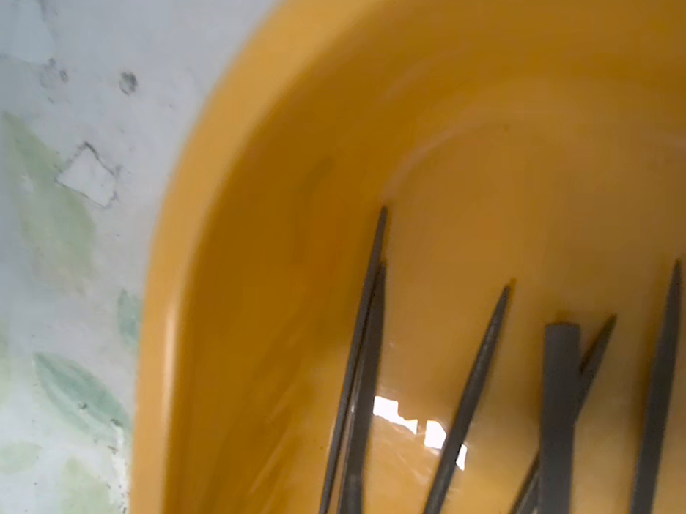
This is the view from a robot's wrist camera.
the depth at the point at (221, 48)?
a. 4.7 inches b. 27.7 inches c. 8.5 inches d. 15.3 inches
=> a.
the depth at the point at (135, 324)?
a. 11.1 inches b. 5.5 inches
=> b.
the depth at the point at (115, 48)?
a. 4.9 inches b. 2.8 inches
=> a.
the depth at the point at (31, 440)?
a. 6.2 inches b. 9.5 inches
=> a.
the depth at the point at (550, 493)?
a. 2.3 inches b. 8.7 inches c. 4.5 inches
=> c.
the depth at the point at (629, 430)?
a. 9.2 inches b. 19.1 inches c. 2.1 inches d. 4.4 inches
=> d.
